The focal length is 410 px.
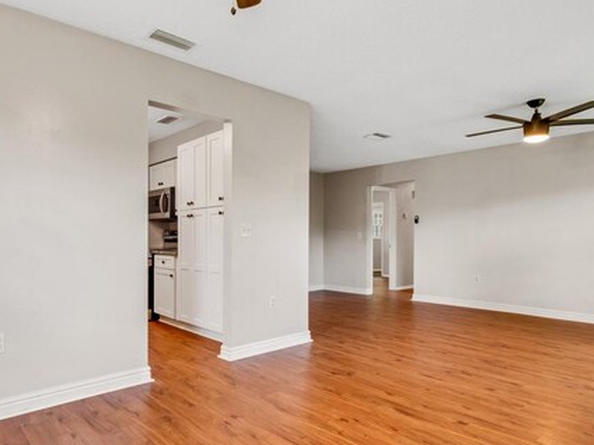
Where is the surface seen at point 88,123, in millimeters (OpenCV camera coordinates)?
(-1455, -688, 2744)

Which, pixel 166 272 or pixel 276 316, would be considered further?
pixel 166 272

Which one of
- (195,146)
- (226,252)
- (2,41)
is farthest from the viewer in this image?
(195,146)

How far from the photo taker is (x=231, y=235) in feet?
11.9

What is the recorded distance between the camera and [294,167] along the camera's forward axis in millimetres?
4191

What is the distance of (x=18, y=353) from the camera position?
7.96 feet

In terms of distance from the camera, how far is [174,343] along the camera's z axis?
4.08 m

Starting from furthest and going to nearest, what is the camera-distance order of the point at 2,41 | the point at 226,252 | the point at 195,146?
the point at 195,146 > the point at 226,252 > the point at 2,41

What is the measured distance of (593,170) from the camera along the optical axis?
5553mm

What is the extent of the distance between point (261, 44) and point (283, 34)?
0.72 ft

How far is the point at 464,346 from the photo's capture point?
4309mm

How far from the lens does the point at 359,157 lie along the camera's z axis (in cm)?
716

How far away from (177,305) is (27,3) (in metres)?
3.28

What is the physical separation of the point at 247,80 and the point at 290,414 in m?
2.77

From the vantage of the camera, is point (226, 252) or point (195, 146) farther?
point (195, 146)

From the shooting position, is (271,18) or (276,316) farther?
(276,316)

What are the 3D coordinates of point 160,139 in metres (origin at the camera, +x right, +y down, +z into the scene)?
(-1.88, -1.14, 5.44)

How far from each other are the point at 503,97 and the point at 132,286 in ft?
12.8

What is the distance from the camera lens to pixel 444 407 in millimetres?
2736

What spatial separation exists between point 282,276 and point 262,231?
20.4 inches

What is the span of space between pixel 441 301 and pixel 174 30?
19.6 feet

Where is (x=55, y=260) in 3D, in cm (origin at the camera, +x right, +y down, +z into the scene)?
(-160, 25, 259)

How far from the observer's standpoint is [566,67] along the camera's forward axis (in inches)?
135
